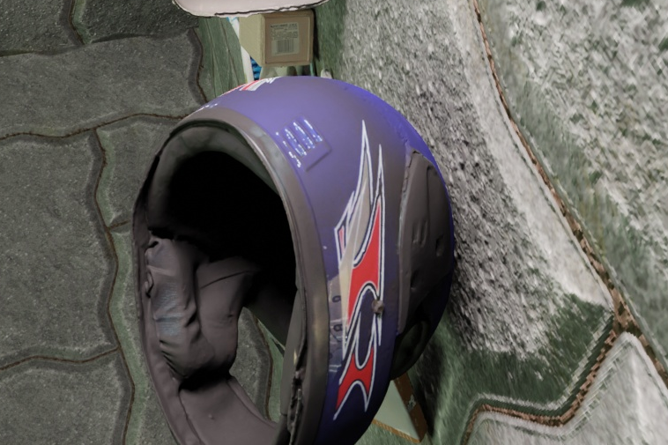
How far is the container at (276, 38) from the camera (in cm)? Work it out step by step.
Opposite edges: (239, 38), (314, 38)
Real span: about 10.6 cm
Apparent span = 314 - 239 = 75 px
Focal length: about 810 px
Depth = focal length * real span / apparent span = 810 * 10.6 / 75 = 114.5 cm
